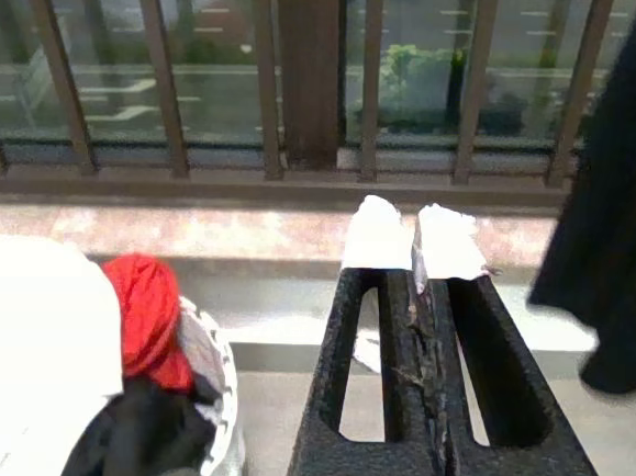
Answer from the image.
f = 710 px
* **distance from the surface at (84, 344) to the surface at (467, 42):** 55.3 centimetres.
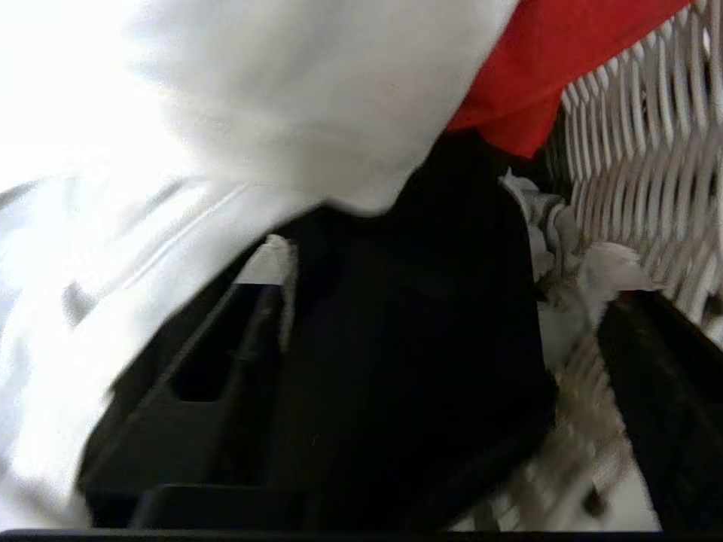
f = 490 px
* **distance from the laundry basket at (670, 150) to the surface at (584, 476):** 11.5 centimetres.
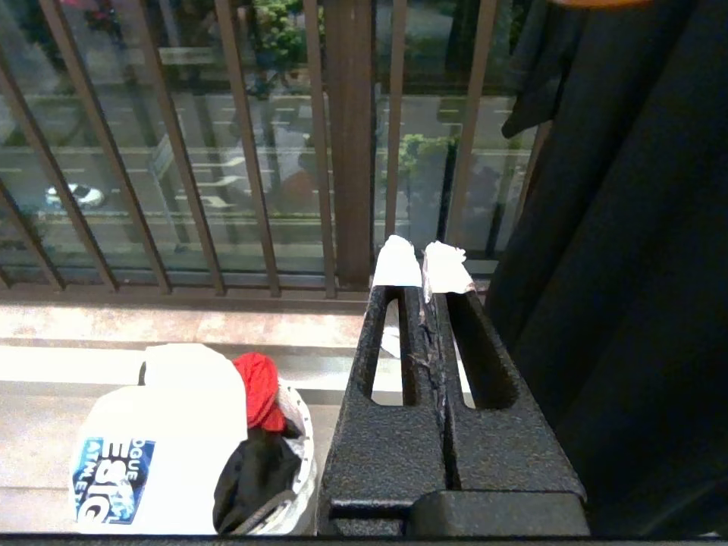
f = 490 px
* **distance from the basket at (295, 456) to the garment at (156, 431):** 24.1 centimetres.
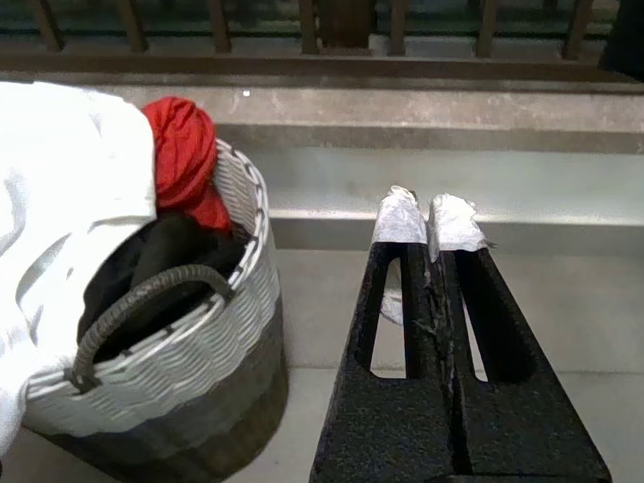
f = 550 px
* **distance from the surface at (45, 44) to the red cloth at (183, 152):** 41.5 centimetres.
